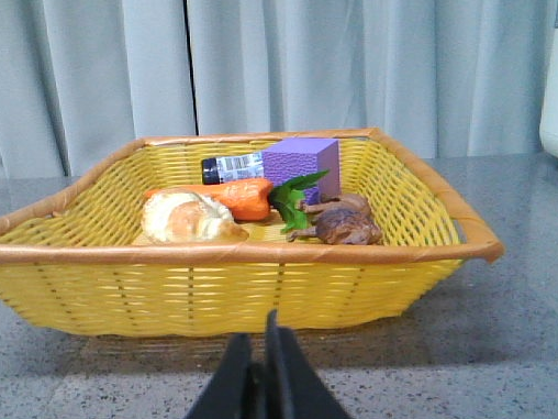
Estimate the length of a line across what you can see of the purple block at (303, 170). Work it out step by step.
Real span ≈ 7.7 cm
Edges: (264, 170), (338, 170)
Span in the image = 338 - 264 = 74 px
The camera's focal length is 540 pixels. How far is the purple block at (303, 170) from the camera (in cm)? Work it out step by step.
Depth = focal length × real span / span in the image = 540 × 7.7 / 74 = 56.2 cm
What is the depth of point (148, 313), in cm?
29.0
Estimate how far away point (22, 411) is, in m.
0.28
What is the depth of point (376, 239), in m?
0.41
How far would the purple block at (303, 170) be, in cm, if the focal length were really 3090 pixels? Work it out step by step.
Depth = focal length × real span / span in the image = 3090 × 7.7 / 74 = 321.5 cm
